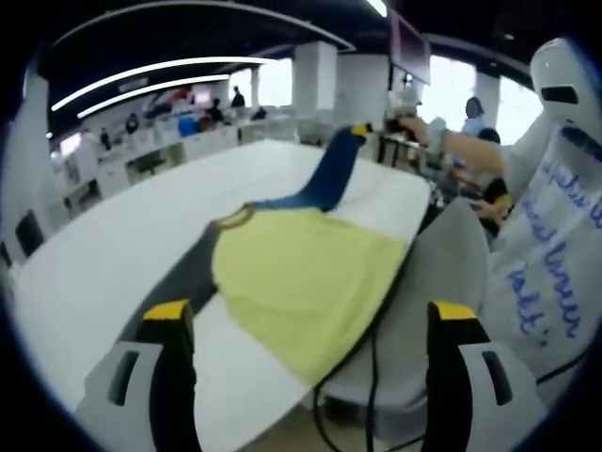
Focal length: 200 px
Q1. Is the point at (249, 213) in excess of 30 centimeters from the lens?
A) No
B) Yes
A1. B

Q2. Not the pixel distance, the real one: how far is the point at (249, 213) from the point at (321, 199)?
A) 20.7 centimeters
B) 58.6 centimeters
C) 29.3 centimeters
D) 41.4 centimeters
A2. A

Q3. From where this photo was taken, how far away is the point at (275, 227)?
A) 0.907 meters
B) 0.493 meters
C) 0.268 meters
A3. B

